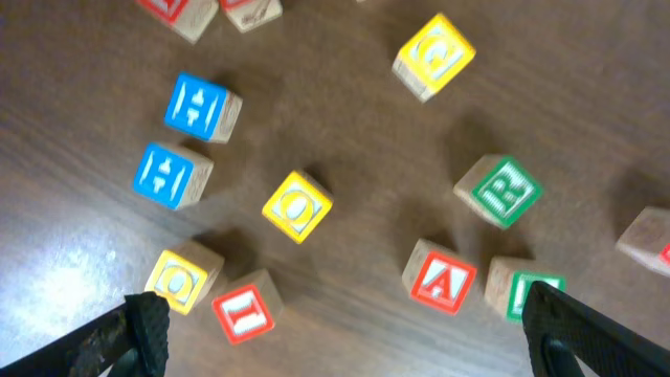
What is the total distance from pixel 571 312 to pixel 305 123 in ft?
0.586

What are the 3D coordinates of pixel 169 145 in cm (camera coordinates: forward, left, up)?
(21.7, 10.7, 2.8)

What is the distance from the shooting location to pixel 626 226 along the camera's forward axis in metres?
0.218

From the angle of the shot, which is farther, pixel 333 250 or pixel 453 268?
pixel 333 250

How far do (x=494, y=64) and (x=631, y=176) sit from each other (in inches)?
4.47

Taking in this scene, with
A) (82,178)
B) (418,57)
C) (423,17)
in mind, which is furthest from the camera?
(82,178)

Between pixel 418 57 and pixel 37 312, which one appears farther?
pixel 37 312

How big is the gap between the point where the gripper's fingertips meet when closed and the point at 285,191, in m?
0.109

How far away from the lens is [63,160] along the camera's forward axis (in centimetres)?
23.1

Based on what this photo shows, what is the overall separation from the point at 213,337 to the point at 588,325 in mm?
233

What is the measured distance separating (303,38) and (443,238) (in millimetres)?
158

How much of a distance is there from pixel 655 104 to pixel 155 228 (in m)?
0.334

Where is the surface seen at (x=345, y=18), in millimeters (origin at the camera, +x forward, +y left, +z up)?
(214, -7, 108)

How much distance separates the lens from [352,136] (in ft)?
0.723

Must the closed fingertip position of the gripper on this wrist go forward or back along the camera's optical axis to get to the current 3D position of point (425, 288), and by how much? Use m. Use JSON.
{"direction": "forward", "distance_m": 0.102}

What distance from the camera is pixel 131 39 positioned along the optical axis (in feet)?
0.725

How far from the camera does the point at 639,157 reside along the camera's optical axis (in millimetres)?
213

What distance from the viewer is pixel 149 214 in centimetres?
23.2

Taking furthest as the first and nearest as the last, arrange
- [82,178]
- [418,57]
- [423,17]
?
[82,178]
[423,17]
[418,57]

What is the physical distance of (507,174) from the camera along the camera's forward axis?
188 millimetres

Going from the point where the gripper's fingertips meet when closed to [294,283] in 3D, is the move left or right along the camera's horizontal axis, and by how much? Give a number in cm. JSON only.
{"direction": "left", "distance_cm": 2.7}

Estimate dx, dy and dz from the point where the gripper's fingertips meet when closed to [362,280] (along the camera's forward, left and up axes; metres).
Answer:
(0.134, -0.019, -0.028)

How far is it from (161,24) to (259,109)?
0.275 feet

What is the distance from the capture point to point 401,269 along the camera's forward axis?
22.7 cm

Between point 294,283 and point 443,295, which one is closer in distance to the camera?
point 443,295

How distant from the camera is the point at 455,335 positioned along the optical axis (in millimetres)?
230

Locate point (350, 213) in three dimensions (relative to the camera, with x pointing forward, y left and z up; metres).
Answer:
(0.225, -0.010, -0.016)
